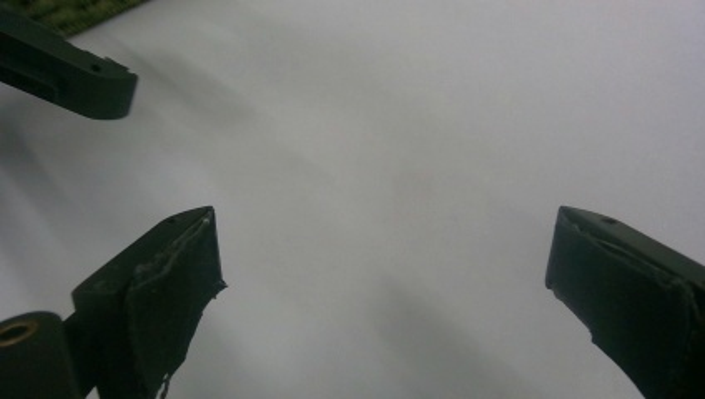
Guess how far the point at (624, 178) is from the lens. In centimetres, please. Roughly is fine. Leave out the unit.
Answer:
18
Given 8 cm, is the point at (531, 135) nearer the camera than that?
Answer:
no
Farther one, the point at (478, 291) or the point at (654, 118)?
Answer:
point at (654, 118)
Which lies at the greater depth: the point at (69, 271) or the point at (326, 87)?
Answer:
point at (326, 87)
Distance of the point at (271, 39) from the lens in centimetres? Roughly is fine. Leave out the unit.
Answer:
25
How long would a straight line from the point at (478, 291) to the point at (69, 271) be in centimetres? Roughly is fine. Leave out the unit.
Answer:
19
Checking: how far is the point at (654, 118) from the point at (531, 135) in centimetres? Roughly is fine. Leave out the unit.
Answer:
7
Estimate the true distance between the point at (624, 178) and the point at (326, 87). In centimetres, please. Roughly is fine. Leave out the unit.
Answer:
17
